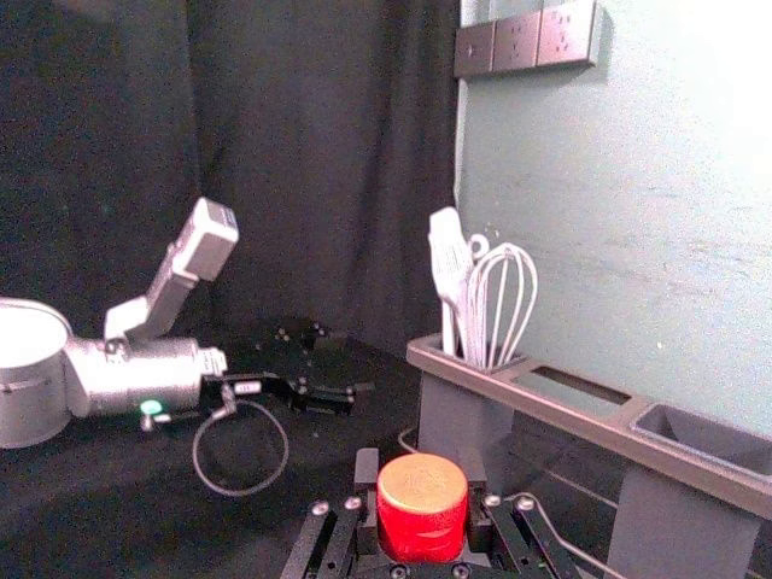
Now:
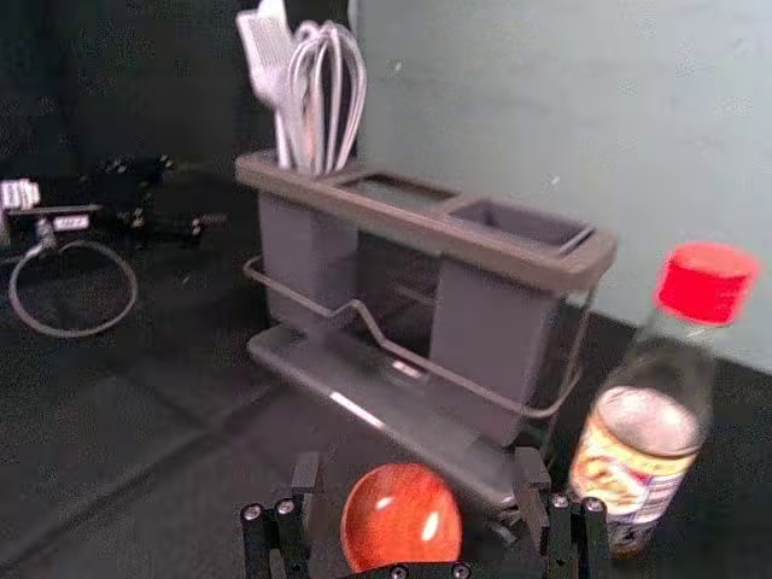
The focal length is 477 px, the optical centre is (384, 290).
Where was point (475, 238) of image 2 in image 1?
[675, 453]
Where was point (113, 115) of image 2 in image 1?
[248, 271]
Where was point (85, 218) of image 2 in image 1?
[257, 384]
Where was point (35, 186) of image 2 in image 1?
[222, 354]
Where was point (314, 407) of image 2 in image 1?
out of view
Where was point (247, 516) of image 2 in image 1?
on the gripper
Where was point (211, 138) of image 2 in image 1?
[324, 291]
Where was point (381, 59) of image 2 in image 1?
[480, 227]
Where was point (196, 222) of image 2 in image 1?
[349, 390]
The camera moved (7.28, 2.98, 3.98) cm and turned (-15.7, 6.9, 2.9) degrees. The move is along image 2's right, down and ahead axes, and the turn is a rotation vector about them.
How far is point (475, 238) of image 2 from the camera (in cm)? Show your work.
Same point in image 1: (675, 453)
Lens distortion: small
Without the rotation = (675, 453) rotated by (15.7, -6.9, -2.9) degrees = (594, 299)
Shift in x = 594 - 475 = 119 px
Pixels from centre = 594 - 384 = 210 px
Depth = (focal length * move right - pixels from centre * move ahead) / shift = (477 * 7.28 - 210 * 3.98) / 119 = (3472.56 - 835.8) / 119 = 2636.76 / 119 = 22.2 cm
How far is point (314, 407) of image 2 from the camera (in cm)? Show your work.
Same point in image 1: out of view, so can't triangulate
Depth: about 34.1 cm
